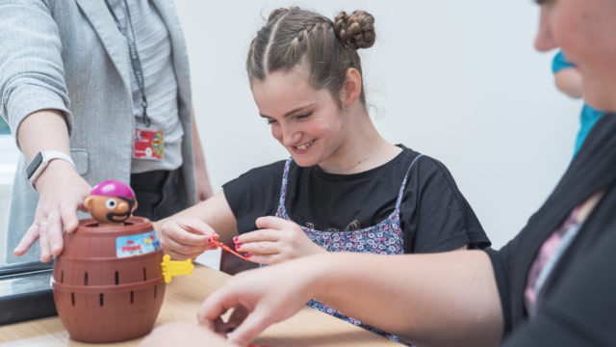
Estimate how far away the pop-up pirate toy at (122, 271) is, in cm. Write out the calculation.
Edges: (148, 220), (69, 335)
True size ≈ 17.5 cm
Size in the image = √((148 - 69)² + (335 - 220)²) = 140 px
Focal length ≈ 560 px
Depth = focal length × true size / size in the image = 560 × 17.5 / 140 = 70.0 cm
